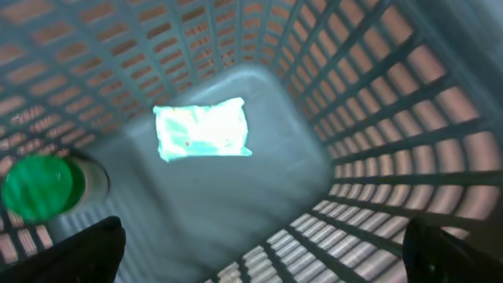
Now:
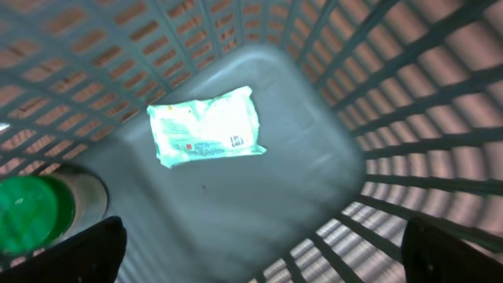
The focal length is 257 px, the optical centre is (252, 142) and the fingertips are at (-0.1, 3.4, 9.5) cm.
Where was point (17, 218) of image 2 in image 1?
[34, 190]
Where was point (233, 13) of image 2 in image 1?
[235, 38]
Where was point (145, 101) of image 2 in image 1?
[152, 103]
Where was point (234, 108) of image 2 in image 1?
[228, 115]
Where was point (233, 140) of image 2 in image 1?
[225, 141]
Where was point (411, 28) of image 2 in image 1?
[364, 62]
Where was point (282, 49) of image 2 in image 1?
[271, 71]
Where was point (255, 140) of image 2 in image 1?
[244, 143]
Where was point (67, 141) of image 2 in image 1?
[81, 130]
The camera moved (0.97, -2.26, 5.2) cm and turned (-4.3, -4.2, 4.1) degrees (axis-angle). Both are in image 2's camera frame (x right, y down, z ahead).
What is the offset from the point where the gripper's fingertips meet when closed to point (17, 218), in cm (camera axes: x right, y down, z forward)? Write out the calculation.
Same point in image 1: (34, 190)
Lens distortion: small
Corrected for the turn = (34, 190) rotated by (4.3, 4.2, -4.1) degrees = (70, 182)
Parallax in x = 70 - 17 = 53 px
Pixels from centre = 70 - 252 = -182 px
Depth = (focal length * move right - pixels from centre * move ahead) / parallax = (257 * 0.97 - (-182) * 5.2) / 53 = (249.29 - (-946.4)) / 53 = 1195.69 / 53 = 22.6 cm
Right of the camera: about -21.0 cm
Down from the camera: about 6.8 cm
Offset = (right, down, depth) - fingertips = (-21.0, 6.8, 22.6) - (-0.1, 3.4, 9.5) = (-20.9, 3.4, 13.1) cm
Between the fingers? no
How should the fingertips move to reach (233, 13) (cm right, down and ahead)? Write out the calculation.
Same point in image 1: (235, 38)
Lens distortion: small
Corrected for the turn = (235, 38) rotated by (4.3, 4.2, -4.1) degrees = (245, 16)
Parallax in x = 245 - 233 = 12 px
Pixels from centre = 245 - 252 = -7 px
Depth = (focal length * move right - pixels from centre * move ahead) / parallax = (257 * 0.97 - (-7) * 5.2) / 12 = (249.29 - (-36.4)) / 12 = 285.69 / 12 = 23.8 cm
Right of the camera = (x - centre x) * depth / focal length = (233 - 252) * 23.8 / 257 = -1.8 cm
Down from the camera = (y - centre y) * depth / focal length = (13 - 142) * 23.8 / 257 = -11.9 cm
Offset = (right, down, depth) - fingertips = (-1.8, -11.9, 23.8) - (-0.1, 3.4, 9.5) = (-1.7, -15.3, 14.3) cm
Between the fingers? no
